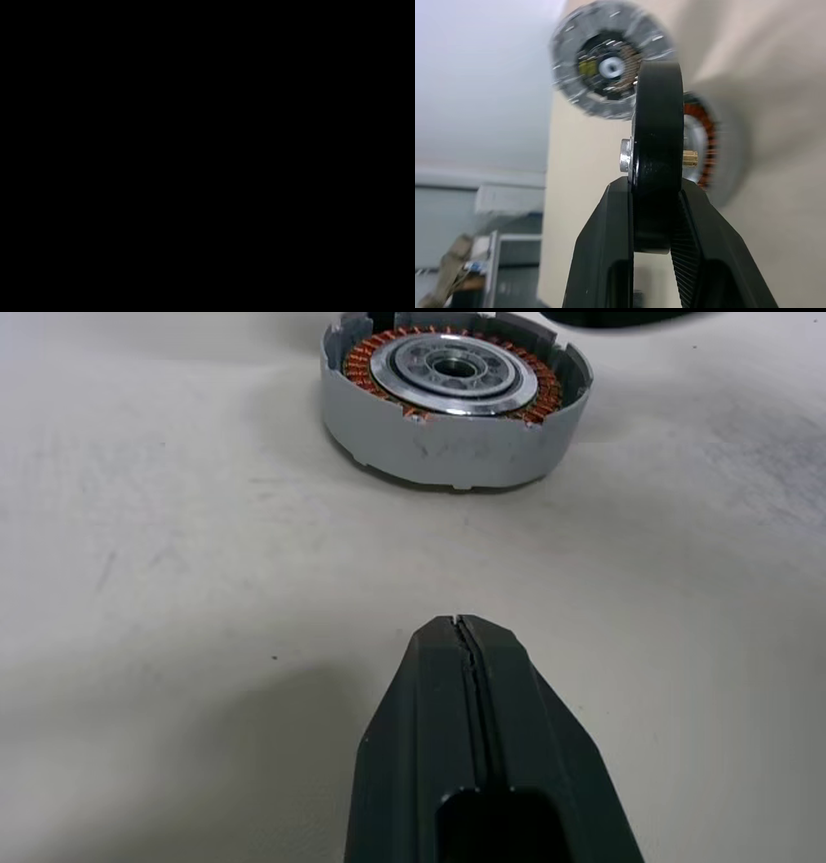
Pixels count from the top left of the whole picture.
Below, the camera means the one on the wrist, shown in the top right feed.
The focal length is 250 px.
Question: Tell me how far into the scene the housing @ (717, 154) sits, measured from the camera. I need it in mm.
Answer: 154 mm

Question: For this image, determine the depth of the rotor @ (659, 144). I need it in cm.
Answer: 7.5 cm

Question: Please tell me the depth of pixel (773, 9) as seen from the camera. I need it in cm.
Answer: 15.9 cm

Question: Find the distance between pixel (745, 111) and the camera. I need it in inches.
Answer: 6.6 in

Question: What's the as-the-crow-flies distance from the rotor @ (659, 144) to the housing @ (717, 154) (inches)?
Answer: 3.6 in

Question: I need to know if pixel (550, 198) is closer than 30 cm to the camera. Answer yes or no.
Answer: no

